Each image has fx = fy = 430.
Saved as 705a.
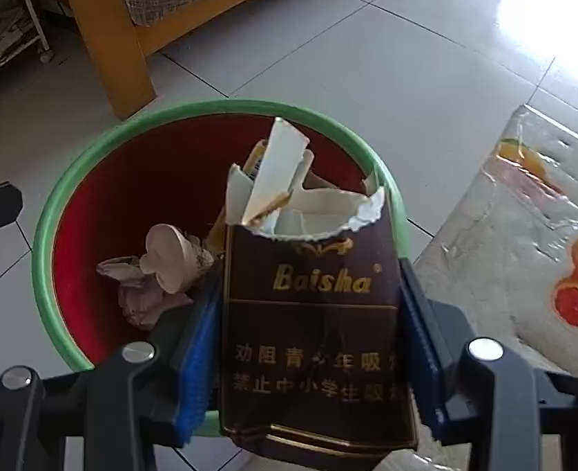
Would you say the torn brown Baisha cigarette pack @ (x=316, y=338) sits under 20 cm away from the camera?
Yes.
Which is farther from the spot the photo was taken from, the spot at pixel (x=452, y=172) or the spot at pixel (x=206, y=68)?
It would be the spot at pixel (x=206, y=68).
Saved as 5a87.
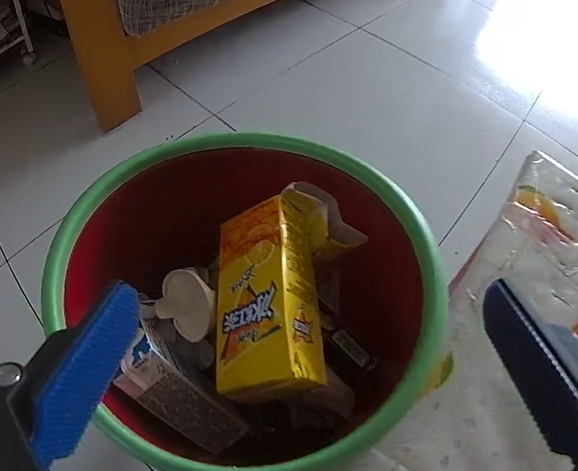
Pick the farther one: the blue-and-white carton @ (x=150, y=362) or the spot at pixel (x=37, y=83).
My answer is the spot at pixel (x=37, y=83).
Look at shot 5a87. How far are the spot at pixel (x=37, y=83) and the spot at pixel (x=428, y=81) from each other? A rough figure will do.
Roughly 115 cm in a straight line.
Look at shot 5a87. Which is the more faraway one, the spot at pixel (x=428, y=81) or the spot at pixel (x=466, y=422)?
The spot at pixel (x=428, y=81) sits farther back.
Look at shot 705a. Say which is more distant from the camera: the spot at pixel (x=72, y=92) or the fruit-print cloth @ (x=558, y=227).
The spot at pixel (x=72, y=92) is deeper.
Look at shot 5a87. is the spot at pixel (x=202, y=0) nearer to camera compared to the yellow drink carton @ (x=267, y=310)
No.
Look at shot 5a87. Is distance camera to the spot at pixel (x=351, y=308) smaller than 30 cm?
No.
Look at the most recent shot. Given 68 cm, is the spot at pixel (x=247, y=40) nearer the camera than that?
No.
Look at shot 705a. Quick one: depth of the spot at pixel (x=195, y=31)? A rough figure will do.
I'd estimate 115 cm.
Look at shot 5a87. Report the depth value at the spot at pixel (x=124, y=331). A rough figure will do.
The camera is 10 cm from the spot at pixel (x=124, y=331).
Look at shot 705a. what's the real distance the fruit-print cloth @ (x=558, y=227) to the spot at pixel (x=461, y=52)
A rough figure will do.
It's about 96 cm.
